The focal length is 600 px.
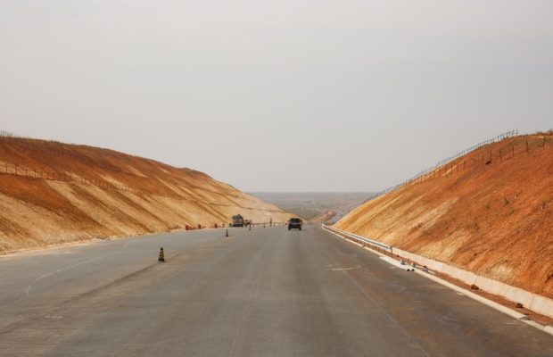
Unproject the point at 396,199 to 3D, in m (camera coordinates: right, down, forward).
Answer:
(13.80, 2.41, 68.50)

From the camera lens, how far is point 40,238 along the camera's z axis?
49469 mm

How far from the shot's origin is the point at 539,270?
59.2ft

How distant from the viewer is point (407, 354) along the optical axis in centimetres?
1010

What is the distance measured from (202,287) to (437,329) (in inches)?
355

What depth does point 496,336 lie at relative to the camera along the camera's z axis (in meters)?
11.7

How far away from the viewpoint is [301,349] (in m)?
10.5

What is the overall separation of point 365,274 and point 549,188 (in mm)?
9131

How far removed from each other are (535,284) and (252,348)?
1061 cm

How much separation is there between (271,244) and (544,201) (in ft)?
79.9

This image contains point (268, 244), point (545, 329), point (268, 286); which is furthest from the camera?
point (268, 244)

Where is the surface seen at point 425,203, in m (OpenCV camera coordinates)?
(12.39, 2.12, 49.69)

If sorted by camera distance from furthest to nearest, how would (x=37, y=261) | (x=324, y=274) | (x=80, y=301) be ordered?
(x=37, y=261)
(x=324, y=274)
(x=80, y=301)

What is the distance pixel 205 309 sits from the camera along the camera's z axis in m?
15.0

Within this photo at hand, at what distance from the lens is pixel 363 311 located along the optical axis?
14703 mm

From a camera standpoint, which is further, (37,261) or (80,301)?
(37,261)

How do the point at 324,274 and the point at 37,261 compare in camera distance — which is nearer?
the point at 324,274

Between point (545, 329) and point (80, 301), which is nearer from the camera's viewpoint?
point (545, 329)

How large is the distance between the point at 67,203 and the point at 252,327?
60.6m

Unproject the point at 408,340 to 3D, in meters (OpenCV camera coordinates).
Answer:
(2.52, 3.07, 11.31)

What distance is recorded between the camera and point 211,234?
227 ft

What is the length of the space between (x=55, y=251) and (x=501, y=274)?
1209 inches

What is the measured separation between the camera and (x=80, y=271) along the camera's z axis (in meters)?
25.2
